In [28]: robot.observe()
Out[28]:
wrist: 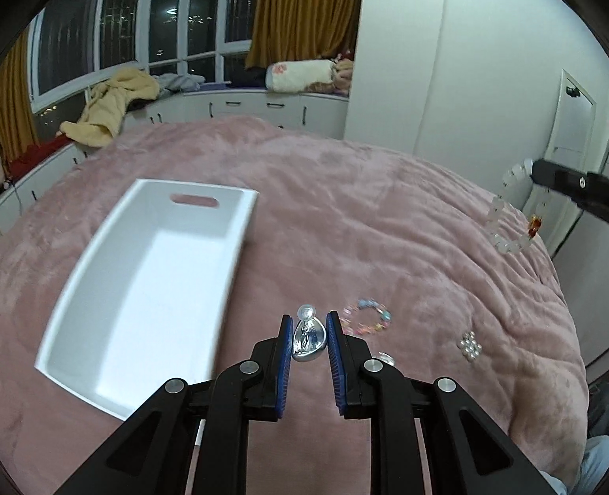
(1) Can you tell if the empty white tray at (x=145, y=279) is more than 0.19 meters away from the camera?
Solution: yes
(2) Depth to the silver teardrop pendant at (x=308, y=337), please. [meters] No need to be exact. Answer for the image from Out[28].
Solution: 0.11
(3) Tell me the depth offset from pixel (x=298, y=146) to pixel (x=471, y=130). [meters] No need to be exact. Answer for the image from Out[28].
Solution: 0.30
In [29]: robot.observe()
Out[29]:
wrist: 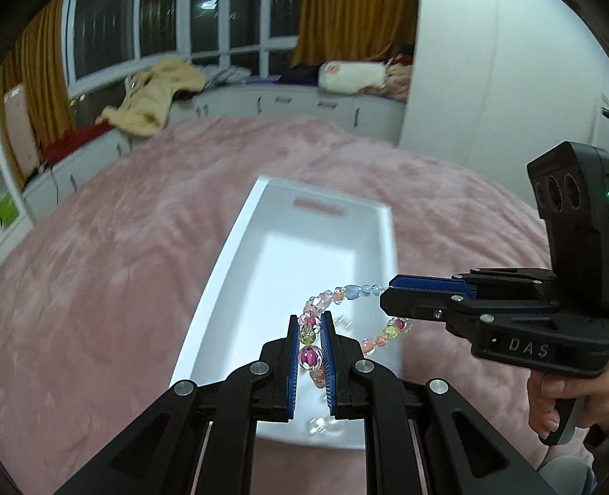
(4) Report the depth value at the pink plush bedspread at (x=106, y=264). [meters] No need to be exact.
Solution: 0.32
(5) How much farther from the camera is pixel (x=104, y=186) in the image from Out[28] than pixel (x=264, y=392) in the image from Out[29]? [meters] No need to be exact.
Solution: 0.43
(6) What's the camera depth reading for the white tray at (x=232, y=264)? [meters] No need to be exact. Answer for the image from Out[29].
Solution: 0.23
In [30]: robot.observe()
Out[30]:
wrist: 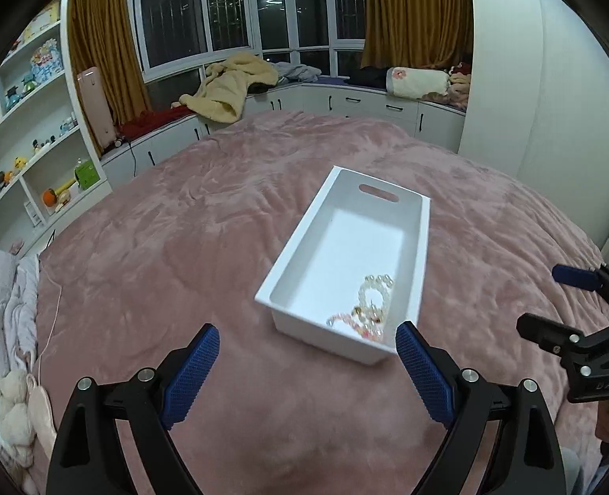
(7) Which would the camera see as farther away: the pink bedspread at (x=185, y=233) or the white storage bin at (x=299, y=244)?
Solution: pink bedspread
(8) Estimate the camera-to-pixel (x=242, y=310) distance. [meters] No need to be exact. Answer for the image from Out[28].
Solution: 0.29
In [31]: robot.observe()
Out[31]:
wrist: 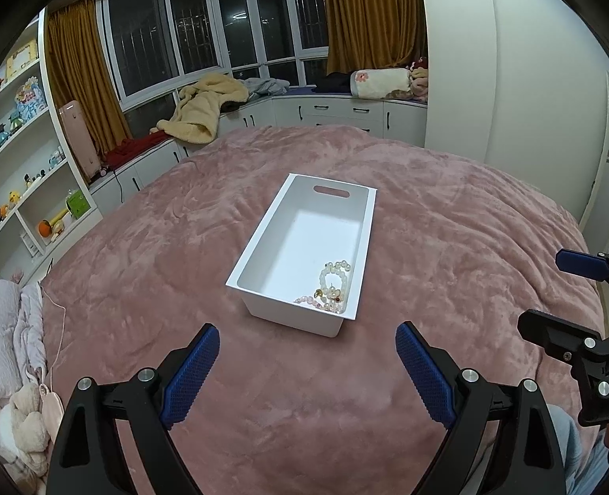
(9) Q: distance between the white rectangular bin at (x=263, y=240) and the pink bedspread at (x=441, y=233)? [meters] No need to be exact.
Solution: 0.39
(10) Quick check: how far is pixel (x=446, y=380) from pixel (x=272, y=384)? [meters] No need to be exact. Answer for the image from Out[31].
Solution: 0.31
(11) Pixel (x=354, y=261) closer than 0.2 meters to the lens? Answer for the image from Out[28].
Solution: no
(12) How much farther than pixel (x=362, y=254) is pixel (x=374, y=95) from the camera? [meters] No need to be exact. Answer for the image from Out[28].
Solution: 0.62
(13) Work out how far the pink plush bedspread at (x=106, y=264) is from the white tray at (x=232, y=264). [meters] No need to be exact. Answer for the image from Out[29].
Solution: 0.29
